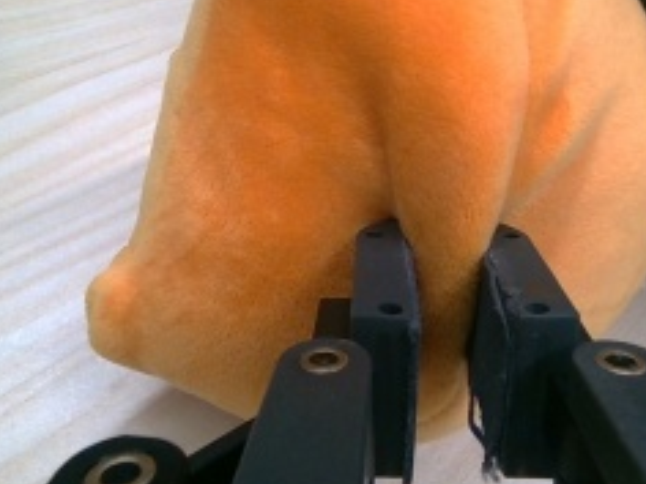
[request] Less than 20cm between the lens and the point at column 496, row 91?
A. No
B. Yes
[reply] B
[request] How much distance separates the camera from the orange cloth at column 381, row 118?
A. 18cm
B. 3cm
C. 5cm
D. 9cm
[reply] D
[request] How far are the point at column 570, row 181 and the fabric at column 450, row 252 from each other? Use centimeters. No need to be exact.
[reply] 3cm
